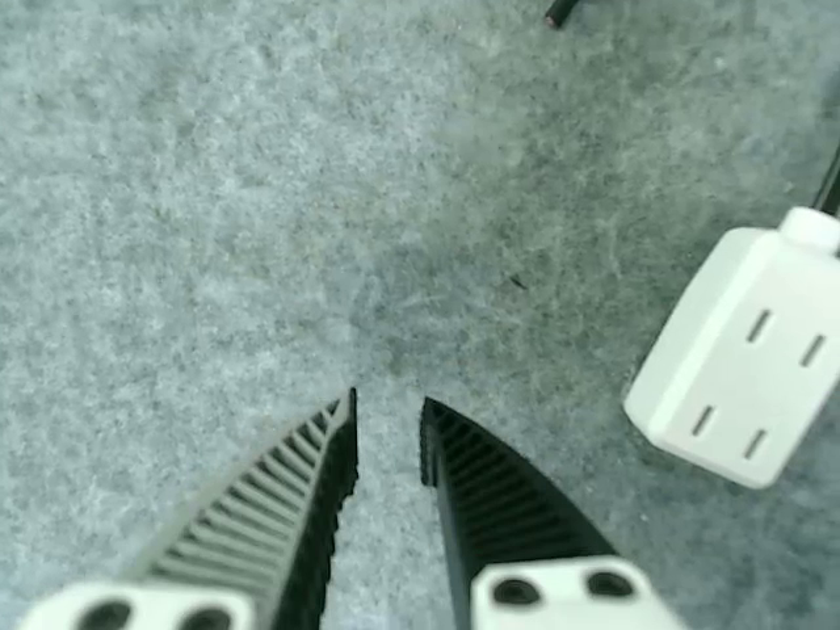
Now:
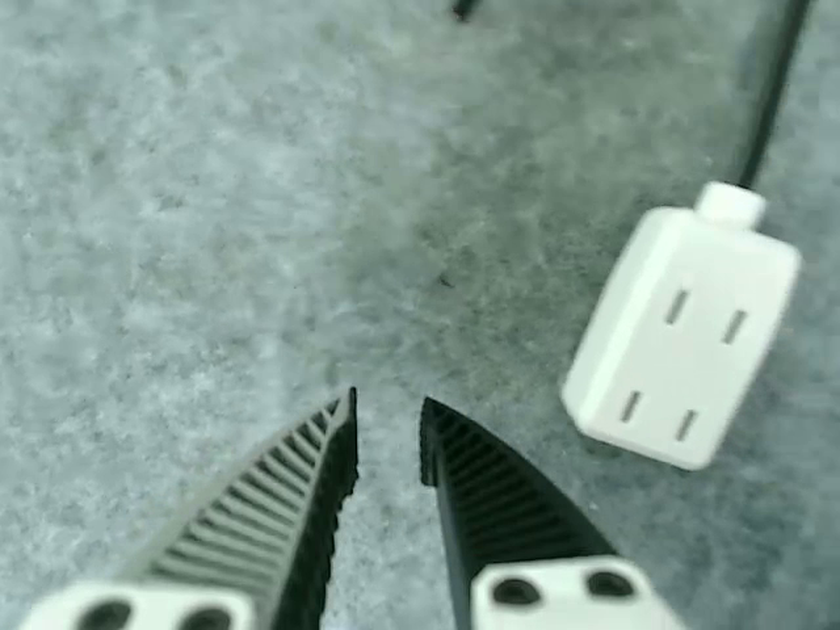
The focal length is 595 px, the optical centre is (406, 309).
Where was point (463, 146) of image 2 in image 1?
[547, 150]
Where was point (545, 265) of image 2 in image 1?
[620, 275]
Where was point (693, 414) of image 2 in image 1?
[763, 433]
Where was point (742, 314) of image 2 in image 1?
[821, 338]
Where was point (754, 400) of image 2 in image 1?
[811, 426]
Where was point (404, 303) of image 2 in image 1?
[476, 300]
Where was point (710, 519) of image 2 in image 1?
[757, 540]
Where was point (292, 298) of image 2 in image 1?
[363, 286]
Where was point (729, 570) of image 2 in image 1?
[771, 591]
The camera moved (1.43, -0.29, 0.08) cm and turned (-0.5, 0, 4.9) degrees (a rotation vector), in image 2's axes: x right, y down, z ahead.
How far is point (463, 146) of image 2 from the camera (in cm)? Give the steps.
Same point in image 1: (547, 150)
Lens distortion: small
With the camera's turn undone = (547, 150) rotated by (0.5, 0, -4.9) degrees = (533, 133)
Parallax in x = 533 - 463 = 70 px
Pixels from centre = 533 - 406 = 127 px
Depth = (focal length * move right - pixels from centre * move ahead) / parallax = (595 * 1.43 - 127 * 0.08) / 70 = (850.85 - 10.16) / 70 = 840.69 / 70 = 12.0 cm
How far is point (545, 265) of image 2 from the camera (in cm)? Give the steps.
Same point in image 1: (620, 275)
Lens distortion: small
With the camera's turn undone = (620, 275) rotated by (0.5, 0, -4.9) degrees = (616, 252)
Parallax in x = 616 - 545 = 71 px
Pixels from centre = 616 - 406 = 210 px
Depth = (focal length * move right - pixels from centre * move ahead) / parallax = (595 * 1.43 - 210 * 0.08) / 71 = (850.85 - 16.8) / 71 = 834.05 / 71 = 11.7 cm
